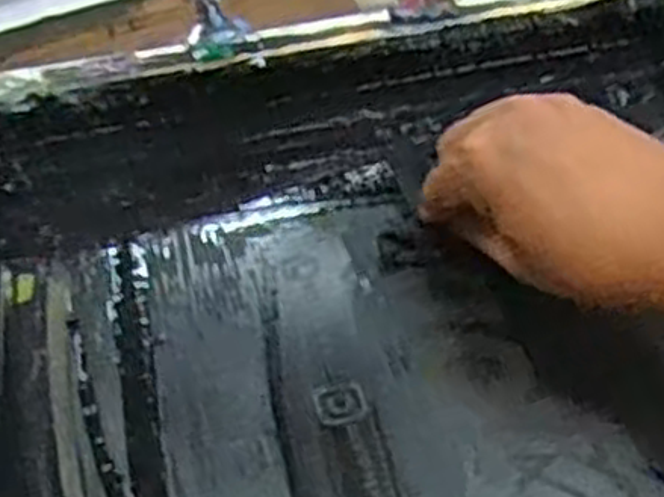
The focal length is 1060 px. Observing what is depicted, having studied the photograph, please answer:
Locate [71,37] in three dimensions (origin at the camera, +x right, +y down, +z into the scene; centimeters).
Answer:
(-30.9, -25.2, 124.3)

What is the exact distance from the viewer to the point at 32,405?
0.441 meters

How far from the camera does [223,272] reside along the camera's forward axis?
49.5 centimetres

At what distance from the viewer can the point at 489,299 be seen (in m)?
0.471

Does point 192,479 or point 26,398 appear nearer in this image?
point 192,479

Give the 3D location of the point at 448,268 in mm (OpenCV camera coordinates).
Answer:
(54, 9, 488)

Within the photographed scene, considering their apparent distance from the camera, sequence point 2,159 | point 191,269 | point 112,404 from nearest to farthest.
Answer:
point 112,404, point 191,269, point 2,159

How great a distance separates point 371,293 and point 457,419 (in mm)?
83

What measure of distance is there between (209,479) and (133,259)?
0.142 meters

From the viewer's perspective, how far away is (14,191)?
0.547m

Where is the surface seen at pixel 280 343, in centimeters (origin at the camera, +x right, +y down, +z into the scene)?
(-2.2, 4.1, 45.9)

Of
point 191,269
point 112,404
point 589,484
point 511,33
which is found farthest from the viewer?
point 511,33

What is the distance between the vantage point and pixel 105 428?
42.6 cm

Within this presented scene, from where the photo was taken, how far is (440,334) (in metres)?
0.458

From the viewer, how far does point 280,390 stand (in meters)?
0.437

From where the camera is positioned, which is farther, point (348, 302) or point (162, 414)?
point (348, 302)

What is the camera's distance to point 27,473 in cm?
41.2

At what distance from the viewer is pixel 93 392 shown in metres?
0.442

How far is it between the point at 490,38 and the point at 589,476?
293 millimetres

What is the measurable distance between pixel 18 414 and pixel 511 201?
22.1cm

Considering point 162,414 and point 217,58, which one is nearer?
point 162,414

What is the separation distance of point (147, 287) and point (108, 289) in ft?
0.061

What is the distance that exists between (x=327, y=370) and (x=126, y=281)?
0.365 feet
